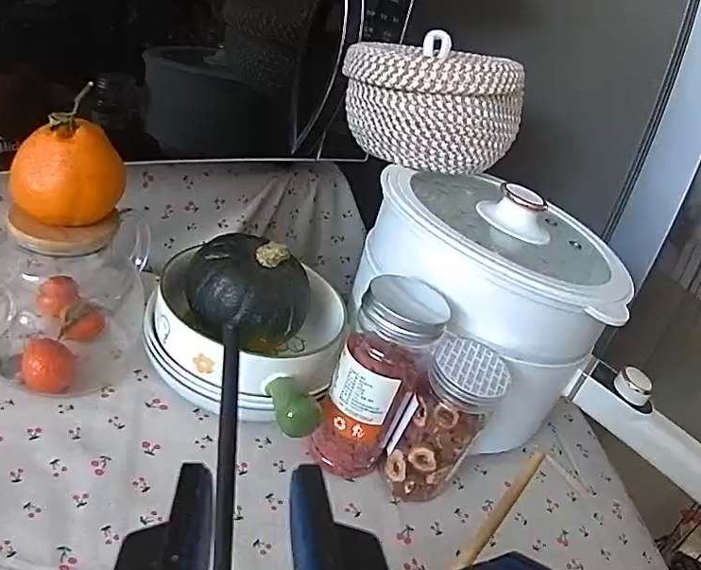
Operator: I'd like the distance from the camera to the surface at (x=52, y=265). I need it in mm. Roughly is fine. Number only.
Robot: 357
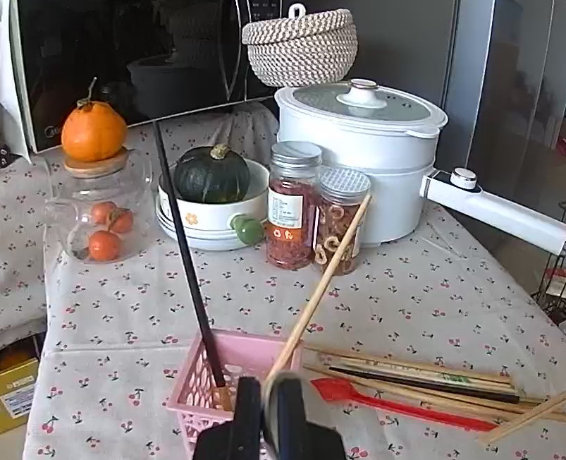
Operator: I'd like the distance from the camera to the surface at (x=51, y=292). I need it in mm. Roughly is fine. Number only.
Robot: 513
